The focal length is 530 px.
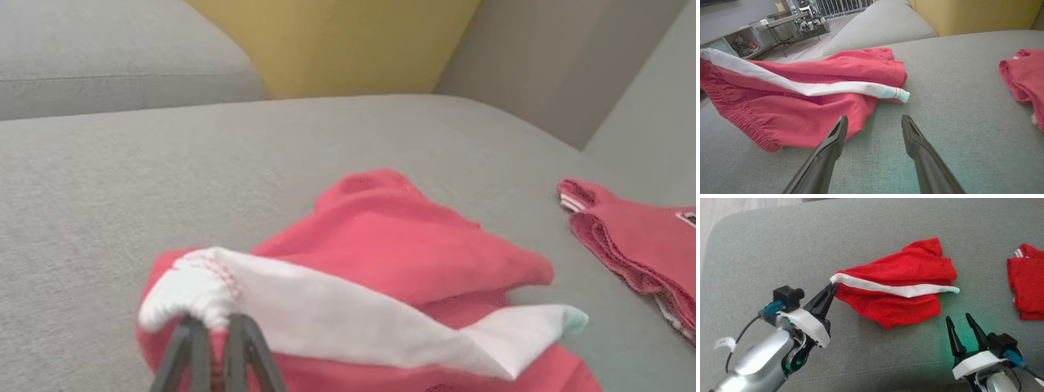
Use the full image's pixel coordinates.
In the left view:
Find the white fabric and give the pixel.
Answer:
(197, 289)

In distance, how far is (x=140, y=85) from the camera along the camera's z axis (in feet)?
1.931

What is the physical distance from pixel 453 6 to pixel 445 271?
2.241 feet

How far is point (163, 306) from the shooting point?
0.097m

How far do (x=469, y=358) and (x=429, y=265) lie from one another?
0.240 ft

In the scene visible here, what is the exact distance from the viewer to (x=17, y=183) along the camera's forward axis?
0.287 meters

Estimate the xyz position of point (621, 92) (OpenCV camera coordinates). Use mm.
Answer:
(447, -166, 1051)

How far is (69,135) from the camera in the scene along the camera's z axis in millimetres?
358

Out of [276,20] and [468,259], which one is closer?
[468,259]

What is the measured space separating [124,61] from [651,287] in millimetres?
536

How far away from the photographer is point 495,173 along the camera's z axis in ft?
1.806

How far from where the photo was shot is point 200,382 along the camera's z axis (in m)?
0.078

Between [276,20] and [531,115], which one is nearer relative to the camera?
[276,20]

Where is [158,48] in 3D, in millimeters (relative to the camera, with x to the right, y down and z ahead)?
(-221, -176, 629)

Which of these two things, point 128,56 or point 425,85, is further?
point 425,85

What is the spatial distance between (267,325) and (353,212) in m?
0.175

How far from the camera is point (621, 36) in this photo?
91.0 cm

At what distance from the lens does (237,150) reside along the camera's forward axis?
413 mm
